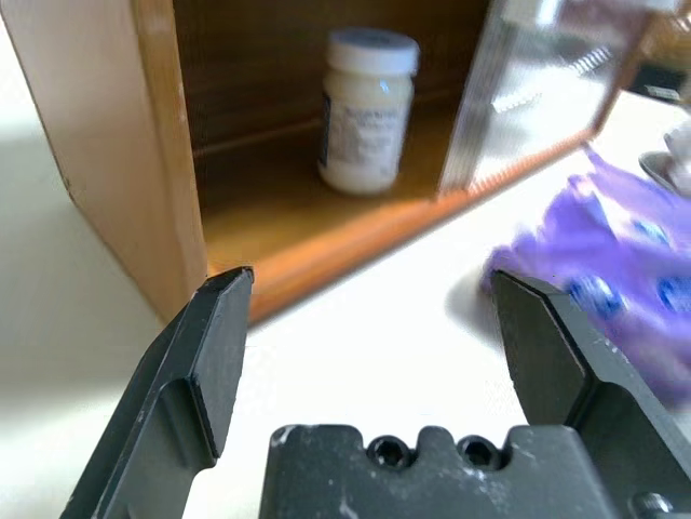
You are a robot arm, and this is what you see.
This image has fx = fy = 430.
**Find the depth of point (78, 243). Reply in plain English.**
I'd estimate 0.257m.

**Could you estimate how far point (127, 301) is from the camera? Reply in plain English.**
Maybe 0.220m.

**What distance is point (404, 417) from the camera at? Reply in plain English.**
Estimated at 0.178m.

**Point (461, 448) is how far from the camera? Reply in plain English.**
I'd estimate 0.062m.

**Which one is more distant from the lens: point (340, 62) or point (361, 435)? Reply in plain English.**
Point (340, 62) is more distant.

